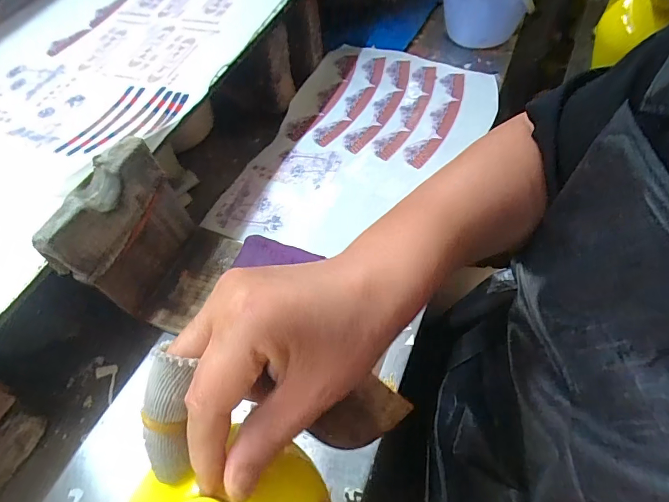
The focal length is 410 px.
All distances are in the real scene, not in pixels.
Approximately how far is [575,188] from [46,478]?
1.548 ft

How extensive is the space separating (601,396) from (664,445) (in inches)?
1.38

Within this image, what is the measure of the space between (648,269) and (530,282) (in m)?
0.085

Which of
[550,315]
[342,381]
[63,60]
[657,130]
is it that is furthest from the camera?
[63,60]

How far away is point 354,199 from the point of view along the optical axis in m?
0.496

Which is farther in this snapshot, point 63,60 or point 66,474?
point 63,60

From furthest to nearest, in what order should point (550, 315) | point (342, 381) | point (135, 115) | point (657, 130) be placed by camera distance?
point (135, 115) → point (550, 315) → point (657, 130) → point (342, 381)

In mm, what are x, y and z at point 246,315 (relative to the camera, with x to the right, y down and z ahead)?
(-35, 26, 161)

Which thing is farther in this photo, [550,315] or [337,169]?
[337,169]

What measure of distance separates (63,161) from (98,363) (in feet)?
0.657

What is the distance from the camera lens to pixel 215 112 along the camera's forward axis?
1.801 ft

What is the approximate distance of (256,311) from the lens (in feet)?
0.531

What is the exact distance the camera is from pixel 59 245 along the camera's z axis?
1.008ft

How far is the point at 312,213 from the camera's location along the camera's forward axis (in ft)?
1.612

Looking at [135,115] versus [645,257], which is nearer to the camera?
[645,257]

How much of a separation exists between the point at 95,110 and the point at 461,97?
47.2 cm

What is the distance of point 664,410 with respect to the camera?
0.628 ft

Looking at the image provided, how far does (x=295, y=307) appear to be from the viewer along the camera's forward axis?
169 millimetres

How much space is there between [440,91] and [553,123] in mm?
339

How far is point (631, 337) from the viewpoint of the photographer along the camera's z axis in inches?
8.20

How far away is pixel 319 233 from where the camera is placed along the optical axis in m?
0.481

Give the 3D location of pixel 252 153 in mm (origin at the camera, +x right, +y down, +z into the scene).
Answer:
(-118, -140, 584)

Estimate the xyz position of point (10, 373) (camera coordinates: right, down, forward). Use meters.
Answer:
(-0.300, 0.113, 0.376)
